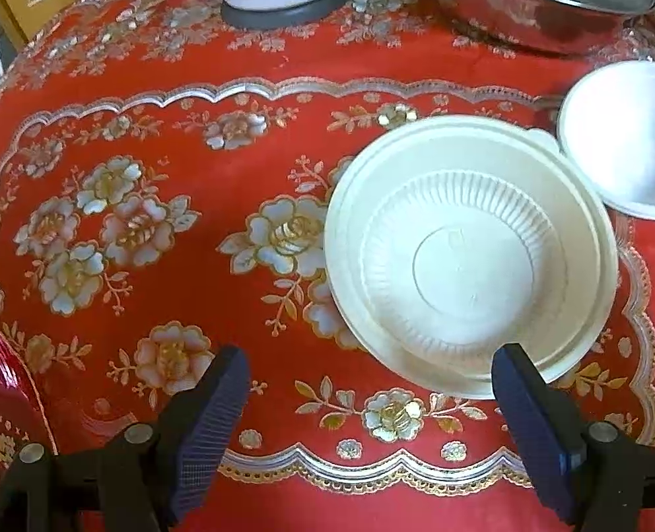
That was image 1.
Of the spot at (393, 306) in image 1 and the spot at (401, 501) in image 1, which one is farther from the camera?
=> the spot at (393, 306) in image 1
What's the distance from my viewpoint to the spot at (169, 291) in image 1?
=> approximately 9.2 inches
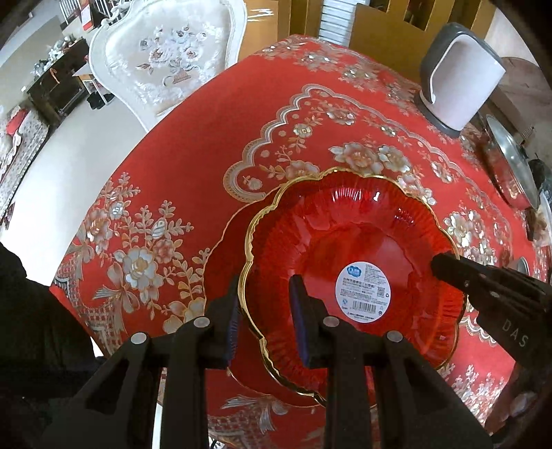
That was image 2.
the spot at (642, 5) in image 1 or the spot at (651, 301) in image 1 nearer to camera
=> the spot at (651, 301) in image 1
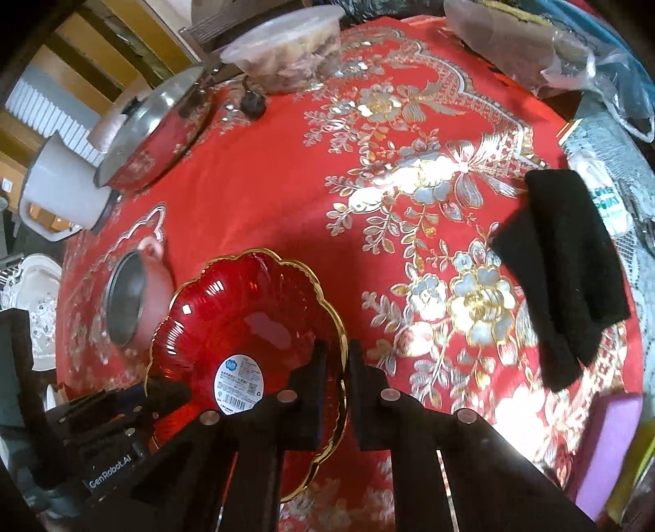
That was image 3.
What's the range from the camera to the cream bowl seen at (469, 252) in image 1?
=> approximately 8.8 inches
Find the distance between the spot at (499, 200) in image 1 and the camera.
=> approximately 8.8 inches
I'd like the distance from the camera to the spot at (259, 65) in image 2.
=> approximately 13.8 inches
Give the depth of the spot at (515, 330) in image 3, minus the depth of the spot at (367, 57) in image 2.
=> -10.4 inches
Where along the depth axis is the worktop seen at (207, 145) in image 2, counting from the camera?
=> approximately 10.7 inches
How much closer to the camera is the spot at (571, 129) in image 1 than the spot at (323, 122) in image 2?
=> 2.5 inches
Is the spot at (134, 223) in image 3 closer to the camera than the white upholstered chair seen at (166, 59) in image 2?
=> yes
